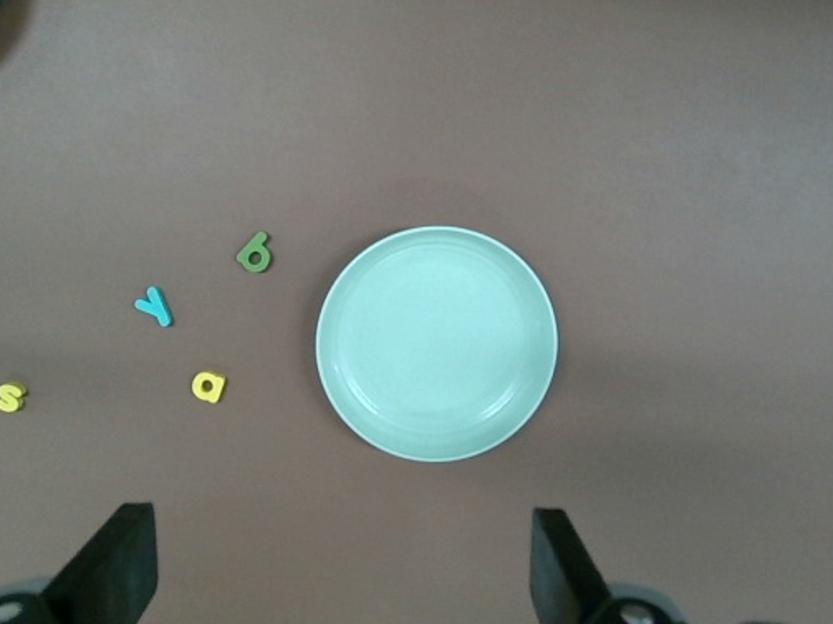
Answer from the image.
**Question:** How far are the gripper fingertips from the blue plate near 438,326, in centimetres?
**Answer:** Around 38.7 cm

